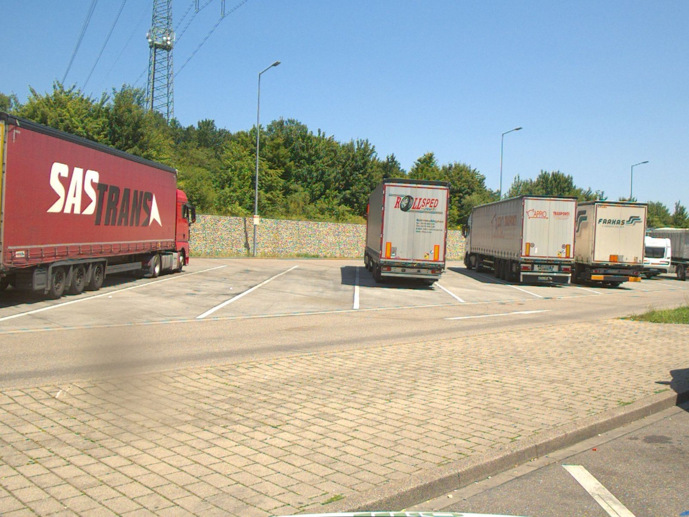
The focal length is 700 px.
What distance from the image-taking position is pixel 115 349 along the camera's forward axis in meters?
10.5

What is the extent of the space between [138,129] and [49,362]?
1543 inches

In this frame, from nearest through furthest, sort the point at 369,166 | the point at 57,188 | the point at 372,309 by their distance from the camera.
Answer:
the point at 57,188, the point at 372,309, the point at 369,166

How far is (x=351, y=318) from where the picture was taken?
15899mm

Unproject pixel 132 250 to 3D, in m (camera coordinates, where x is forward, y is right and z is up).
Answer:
(23.23, -6.97, 0.26)

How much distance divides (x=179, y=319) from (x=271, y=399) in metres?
9.34

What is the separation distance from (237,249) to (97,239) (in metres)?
27.6

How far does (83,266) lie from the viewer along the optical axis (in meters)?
19.4

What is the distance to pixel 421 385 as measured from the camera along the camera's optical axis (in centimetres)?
733

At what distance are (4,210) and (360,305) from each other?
925 cm

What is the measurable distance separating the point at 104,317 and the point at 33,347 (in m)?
4.40

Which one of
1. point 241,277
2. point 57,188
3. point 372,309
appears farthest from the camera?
point 241,277

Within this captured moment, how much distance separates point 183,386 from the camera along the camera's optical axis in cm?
711

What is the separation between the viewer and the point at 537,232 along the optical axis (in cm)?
3175

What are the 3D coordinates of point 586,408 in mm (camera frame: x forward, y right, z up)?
(6552, 2308, -1363)

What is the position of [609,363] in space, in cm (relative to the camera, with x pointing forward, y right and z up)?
(916, 355, -133)

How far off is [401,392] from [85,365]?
13.8ft

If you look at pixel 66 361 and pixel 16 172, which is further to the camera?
pixel 16 172

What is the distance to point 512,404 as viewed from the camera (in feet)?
21.9

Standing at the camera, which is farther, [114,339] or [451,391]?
[114,339]

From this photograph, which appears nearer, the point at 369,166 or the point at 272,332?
the point at 272,332

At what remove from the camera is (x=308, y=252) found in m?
52.2

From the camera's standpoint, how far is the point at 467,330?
1339cm
